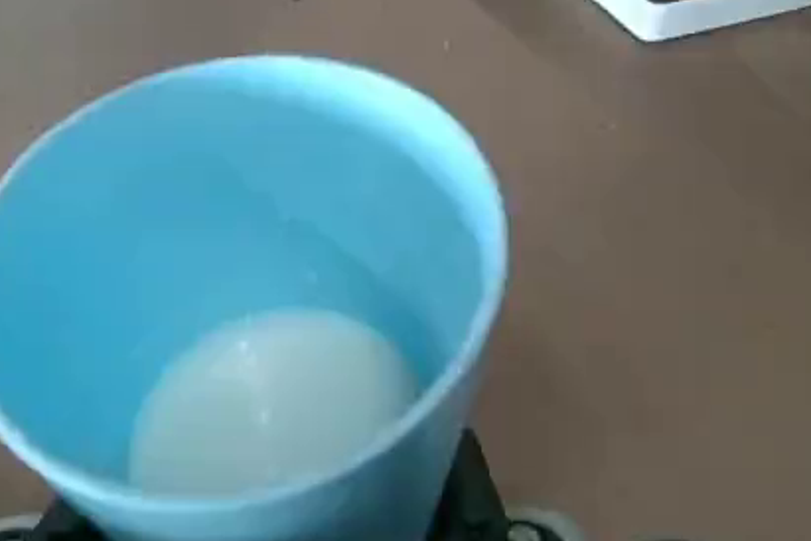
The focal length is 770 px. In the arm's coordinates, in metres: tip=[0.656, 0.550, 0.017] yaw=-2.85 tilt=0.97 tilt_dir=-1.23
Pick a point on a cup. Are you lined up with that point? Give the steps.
Cup: at (231, 285)
Where the gripper would land if it went straight down: (292, 454)
Gap right in the picture ≈ -0.011 m
Gap up in the picture ≈ 0.023 m
Picture right, in the arm's axes = (cos(yaw), sin(yaw)) = (cos(-2.85), sin(-2.85)) = (-0.958, -0.287)
Picture up, in the arm's axes = (-sin(yaw), cos(yaw)) = (0.287, -0.958)
Move = gap right · picture right + gap up · picture up = -0.011 · (-0.958, -0.287) + 0.023 · (0.287, -0.958) = (0.017, -0.019) m
Goal = tip + move = (0.656, 0.550) + (0.017, -0.019) = (0.673, 0.531) m
Distance to move = √(0.017² + (-0.019)²) = 0.025 m
Lined up (within 0.02 m)? 0.025 ≥ 0.02, so no
